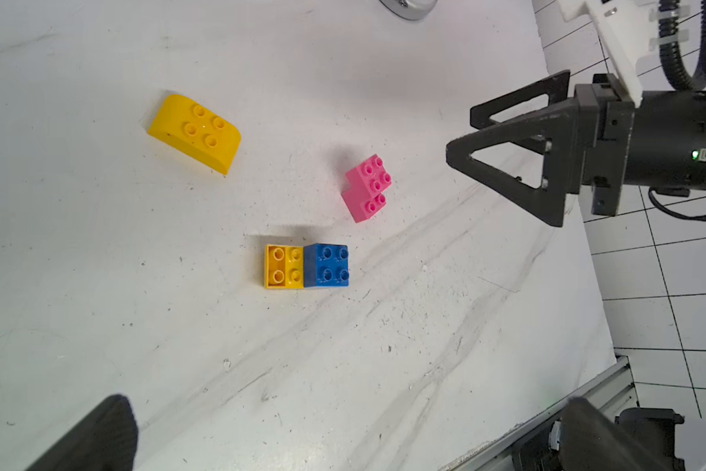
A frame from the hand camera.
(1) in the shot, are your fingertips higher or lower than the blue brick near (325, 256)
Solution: The fingertips are lower in the shot.
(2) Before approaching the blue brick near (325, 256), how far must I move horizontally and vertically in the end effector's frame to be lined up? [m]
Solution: Go 0.020 meters left and 0.100 meters down.
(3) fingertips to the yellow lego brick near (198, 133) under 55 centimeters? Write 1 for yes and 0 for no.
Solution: 1
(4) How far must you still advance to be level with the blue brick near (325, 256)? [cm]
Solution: About 20.0 centimeters.
